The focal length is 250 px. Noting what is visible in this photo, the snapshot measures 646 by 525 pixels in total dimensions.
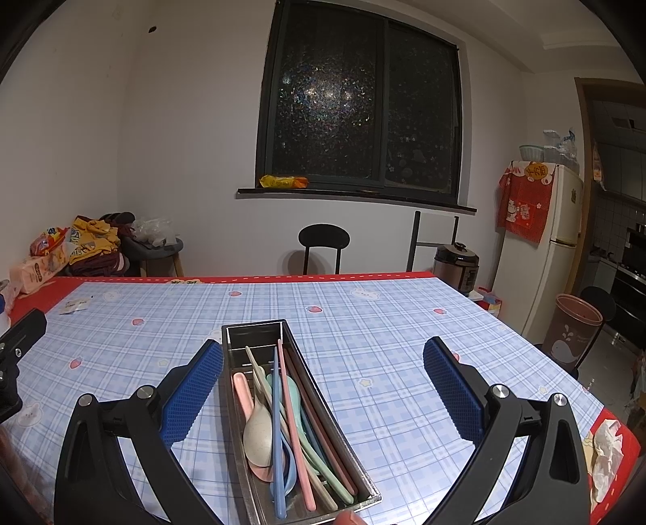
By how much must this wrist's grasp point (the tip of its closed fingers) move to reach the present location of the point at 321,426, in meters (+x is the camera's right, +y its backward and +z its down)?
(-0.001, -0.084, 0.122)

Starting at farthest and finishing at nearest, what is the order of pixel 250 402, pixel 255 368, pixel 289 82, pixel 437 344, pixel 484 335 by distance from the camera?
1. pixel 289 82
2. pixel 484 335
3. pixel 255 368
4. pixel 250 402
5. pixel 437 344

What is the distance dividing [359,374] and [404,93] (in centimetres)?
170.6

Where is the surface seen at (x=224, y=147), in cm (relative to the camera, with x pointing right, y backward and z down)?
(-50.7, -112.3, -63.3)

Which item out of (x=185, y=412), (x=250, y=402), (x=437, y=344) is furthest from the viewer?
(x=250, y=402)

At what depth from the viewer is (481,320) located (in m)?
0.45

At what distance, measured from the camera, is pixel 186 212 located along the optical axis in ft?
3.87

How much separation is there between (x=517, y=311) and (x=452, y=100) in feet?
5.32

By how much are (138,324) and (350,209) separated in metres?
1.21

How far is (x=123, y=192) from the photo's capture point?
103.9cm

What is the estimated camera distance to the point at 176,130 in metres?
1.02

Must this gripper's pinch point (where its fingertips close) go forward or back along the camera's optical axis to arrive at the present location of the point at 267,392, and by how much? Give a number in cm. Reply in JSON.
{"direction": "forward", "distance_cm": 11.0}

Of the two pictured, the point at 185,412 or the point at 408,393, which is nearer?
the point at 185,412

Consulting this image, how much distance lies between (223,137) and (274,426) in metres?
1.32

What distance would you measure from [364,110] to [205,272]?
4.479ft

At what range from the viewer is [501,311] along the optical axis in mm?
1525

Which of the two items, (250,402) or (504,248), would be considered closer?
(250,402)

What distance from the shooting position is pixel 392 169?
4.825ft

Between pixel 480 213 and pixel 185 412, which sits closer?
pixel 185 412

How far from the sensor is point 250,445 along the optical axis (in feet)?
0.57

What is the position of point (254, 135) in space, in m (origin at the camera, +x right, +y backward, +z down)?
(-0.349, -1.138, -0.700)

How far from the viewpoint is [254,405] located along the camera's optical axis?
0.24 m

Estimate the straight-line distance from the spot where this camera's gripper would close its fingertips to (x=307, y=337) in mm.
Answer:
278

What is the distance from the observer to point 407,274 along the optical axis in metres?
0.70

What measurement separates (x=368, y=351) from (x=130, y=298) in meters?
0.53

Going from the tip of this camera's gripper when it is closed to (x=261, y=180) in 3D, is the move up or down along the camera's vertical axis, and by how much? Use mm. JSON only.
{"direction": "up", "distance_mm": 500}

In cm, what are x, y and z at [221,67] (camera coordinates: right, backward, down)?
(-54.9, -94.9, -110.9)
